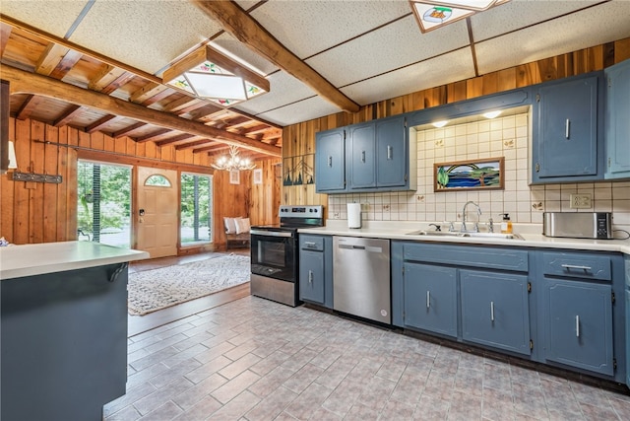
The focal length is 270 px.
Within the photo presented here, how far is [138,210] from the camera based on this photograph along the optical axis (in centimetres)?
595

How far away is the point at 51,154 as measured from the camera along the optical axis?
4848mm

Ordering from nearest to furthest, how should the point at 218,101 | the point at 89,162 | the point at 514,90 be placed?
the point at 514,90, the point at 218,101, the point at 89,162

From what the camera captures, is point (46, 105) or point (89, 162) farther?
point (89, 162)

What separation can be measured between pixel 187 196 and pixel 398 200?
5831 mm

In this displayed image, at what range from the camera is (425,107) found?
278cm

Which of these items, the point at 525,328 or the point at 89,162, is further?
the point at 89,162

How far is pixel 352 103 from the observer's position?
3.19 metres

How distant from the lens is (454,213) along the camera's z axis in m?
2.71

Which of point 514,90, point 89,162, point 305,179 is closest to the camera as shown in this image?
point 514,90

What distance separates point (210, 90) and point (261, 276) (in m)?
2.21

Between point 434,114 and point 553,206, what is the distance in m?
1.29

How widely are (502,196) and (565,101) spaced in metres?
0.85

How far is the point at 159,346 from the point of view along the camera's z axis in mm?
2252

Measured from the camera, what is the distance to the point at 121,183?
5824mm

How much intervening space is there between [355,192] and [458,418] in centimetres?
232

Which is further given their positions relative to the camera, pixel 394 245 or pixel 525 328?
pixel 394 245

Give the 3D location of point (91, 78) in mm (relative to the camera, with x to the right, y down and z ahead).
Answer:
(-2651, -1561, 3162)

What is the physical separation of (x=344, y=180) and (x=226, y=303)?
206cm

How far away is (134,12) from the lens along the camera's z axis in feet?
5.73

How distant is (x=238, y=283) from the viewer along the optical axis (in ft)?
13.4

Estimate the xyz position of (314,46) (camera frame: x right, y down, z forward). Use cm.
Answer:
(0, -130, 212)

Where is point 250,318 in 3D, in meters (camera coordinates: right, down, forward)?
(-0.67, 1.13, 2.80)
